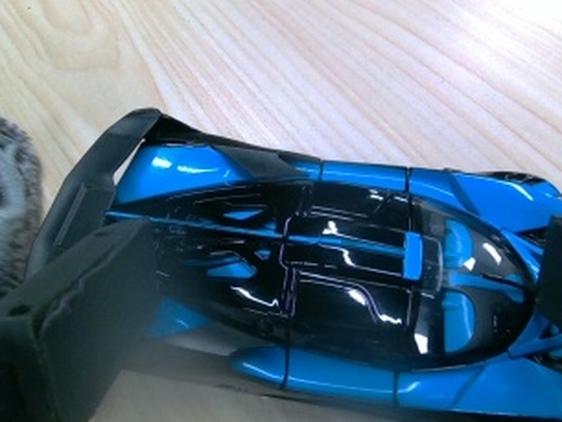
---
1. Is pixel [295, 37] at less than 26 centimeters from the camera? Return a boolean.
true
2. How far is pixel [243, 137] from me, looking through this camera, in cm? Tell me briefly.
It's 15.3 centimeters away.
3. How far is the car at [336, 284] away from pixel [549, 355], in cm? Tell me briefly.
About 5.2 centimeters, straight-line.
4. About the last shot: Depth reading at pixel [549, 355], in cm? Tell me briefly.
About 8.7 centimeters from the camera.
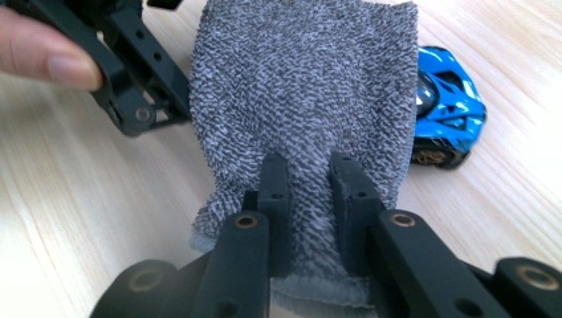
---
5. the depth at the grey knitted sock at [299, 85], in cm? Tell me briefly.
I'd estimate 11.3 centimeters.
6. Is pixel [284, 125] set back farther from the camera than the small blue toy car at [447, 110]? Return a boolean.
false
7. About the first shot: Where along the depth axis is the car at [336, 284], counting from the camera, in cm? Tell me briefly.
Somewhere near 8.8 centimeters.
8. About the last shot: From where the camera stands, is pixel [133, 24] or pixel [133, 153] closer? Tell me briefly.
I'd say pixel [133, 24].
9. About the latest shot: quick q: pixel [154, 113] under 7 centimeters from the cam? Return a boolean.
false
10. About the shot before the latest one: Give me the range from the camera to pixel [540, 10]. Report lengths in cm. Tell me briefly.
Looks like 17.3 centimeters.
